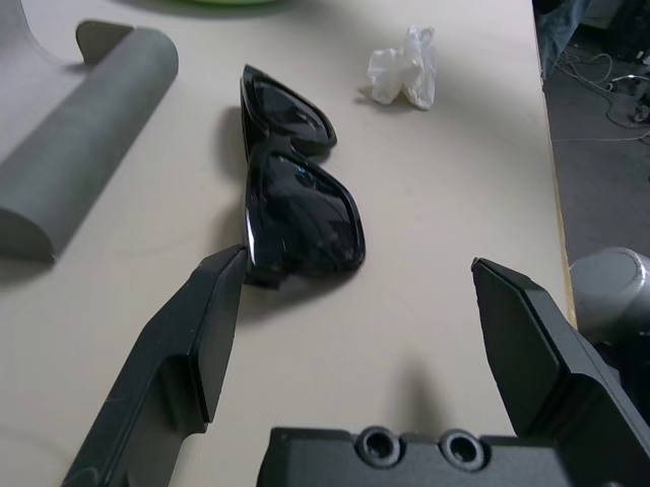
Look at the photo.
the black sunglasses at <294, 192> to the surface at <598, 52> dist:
122.2 inches
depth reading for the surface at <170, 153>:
7.8 inches
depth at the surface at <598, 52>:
97.3 inches
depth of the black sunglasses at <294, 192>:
6.4 inches
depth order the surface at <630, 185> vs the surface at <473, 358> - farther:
the surface at <630, 185>
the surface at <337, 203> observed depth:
6.9 inches
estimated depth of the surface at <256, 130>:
7.8 inches
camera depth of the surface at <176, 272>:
6.0 inches
